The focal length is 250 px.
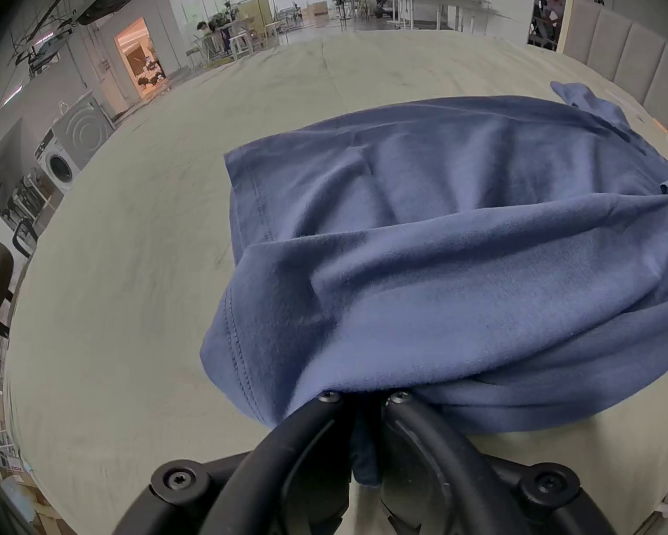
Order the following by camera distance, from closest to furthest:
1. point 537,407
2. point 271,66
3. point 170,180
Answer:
point 537,407
point 170,180
point 271,66

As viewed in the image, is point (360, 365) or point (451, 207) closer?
point (360, 365)

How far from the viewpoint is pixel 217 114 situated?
0.292 metres

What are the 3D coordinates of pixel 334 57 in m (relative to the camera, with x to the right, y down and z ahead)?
(-0.014, -0.395, 0.361)

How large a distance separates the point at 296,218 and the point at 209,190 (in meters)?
0.105

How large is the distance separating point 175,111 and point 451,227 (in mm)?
583

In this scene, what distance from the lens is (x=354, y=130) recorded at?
17.1 centimetres

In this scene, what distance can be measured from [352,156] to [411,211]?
6.2cm

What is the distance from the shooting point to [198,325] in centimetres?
12.6

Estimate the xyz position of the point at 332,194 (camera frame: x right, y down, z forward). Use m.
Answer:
(-0.001, -0.043, 0.143)

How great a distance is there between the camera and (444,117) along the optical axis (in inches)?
6.48

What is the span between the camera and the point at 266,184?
0.163 metres

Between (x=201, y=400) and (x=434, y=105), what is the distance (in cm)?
26.9

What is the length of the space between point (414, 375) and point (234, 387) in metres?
0.077

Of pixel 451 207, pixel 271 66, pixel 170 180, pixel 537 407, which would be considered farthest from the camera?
pixel 271 66

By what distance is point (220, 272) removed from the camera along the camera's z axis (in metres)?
0.141

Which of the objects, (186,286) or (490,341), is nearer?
(490,341)

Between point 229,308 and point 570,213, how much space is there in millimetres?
175

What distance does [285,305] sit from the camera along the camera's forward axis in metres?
0.107

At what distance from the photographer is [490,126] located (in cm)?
14.9

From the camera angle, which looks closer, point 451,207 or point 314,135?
point 451,207

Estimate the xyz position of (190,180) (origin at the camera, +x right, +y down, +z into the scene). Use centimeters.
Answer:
(-14.0, -8.3, 20.7)

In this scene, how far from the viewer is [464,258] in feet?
0.326
